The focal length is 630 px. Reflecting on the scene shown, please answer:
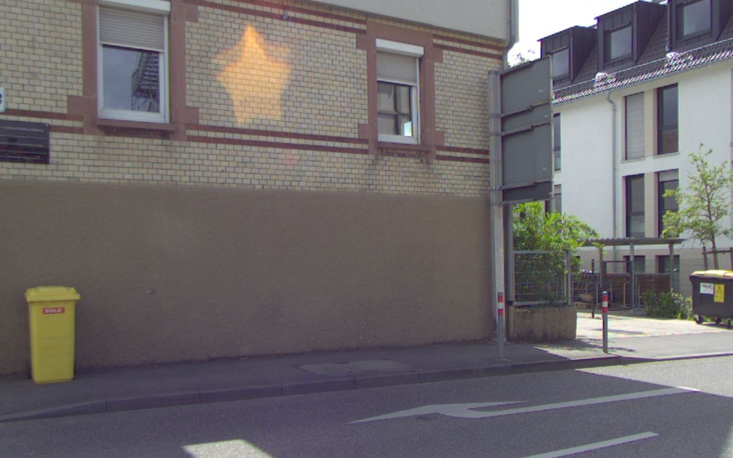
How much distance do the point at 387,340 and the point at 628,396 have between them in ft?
12.9

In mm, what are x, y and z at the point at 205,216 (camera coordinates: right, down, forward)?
(-2278, -173, 8775)

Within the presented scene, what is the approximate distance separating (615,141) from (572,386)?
19.1 metres

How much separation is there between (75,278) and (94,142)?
1.73m

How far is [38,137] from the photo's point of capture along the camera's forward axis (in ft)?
24.8

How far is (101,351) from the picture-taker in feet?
25.9

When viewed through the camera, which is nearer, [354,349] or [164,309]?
[164,309]

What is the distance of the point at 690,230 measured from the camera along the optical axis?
22.6 meters

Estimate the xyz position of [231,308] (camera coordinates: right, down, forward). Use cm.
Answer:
(-195, 109, 897)

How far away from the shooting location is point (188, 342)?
28.1 ft

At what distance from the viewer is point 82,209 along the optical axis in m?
7.86

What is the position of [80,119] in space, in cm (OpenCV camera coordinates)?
(-371, -138, 797)

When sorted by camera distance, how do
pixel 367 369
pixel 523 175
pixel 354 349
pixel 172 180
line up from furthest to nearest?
1. pixel 523 175
2. pixel 354 349
3. pixel 172 180
4. pixel 367 369

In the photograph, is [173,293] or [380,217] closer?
[173,293]

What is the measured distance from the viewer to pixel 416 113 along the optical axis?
11228mm

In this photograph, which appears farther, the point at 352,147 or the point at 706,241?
the point at 706,241

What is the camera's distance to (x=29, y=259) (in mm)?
7466

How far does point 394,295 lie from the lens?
10.6 meters

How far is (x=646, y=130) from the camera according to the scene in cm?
2405

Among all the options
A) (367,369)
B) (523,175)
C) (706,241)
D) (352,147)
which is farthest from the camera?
(706,241)

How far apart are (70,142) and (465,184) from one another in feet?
21.9

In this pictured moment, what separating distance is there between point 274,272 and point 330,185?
5.31 ft

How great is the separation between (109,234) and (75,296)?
2.89 feet
